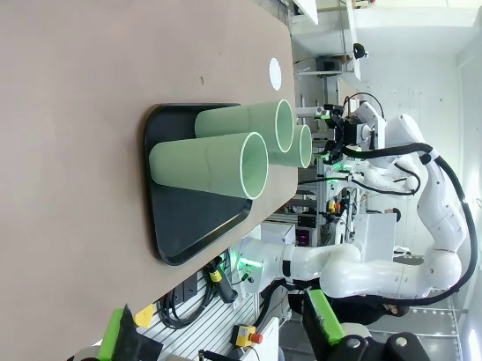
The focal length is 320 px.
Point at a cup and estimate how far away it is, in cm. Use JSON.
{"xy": [271, 119], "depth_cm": 47.0}
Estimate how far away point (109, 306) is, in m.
0.404
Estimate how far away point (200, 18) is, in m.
0.546
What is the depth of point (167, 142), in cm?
46.1
